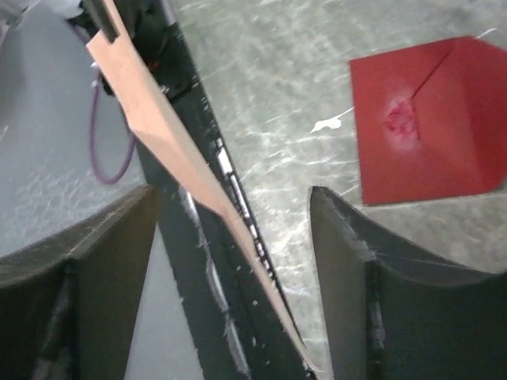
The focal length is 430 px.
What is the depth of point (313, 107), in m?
0.49
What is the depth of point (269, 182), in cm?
49.0
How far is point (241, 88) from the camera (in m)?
0.54
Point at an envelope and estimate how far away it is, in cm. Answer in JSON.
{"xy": [454, 99], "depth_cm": 42.6}
